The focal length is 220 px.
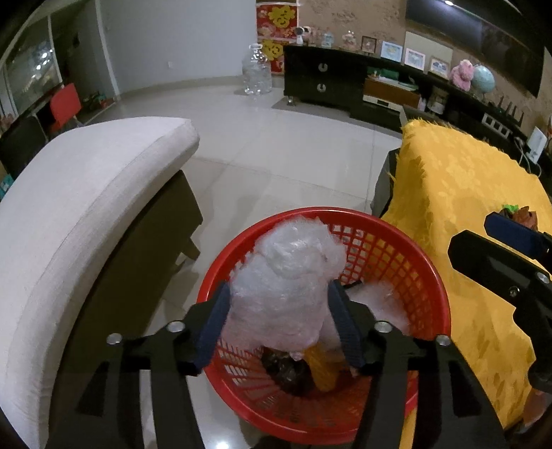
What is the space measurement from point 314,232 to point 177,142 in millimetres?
319

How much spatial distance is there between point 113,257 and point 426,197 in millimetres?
484

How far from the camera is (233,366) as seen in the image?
0.149 meters

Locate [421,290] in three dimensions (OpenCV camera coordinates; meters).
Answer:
(0.135, 0.060, 0.163)

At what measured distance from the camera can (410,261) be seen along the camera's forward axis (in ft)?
0.587

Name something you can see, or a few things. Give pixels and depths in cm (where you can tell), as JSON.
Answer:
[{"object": "white cushioned seat", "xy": [83, 209]}, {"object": "red mesh basket", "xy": [412, 265]}, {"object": "black crumpled bag", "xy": [288, 373]}, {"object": "yellow cloth", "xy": [465, 209], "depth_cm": 22.7}]

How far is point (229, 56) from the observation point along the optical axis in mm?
1545

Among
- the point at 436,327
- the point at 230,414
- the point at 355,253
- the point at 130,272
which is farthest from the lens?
the point at 230,414

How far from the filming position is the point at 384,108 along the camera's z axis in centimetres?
109.5

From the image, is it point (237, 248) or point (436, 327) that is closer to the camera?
point (436, 327)

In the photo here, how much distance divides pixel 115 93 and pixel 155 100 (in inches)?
57.38

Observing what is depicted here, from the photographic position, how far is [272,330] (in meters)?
0.126

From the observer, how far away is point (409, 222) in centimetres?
27.0

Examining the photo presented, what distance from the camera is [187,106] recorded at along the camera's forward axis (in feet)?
4.886

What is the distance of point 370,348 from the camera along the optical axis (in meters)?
0.064

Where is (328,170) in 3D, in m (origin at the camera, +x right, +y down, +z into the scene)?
(0.220, -0.228, 0.885)

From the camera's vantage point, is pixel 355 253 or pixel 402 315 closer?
pixel 402 315

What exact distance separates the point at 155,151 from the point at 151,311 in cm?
35.2
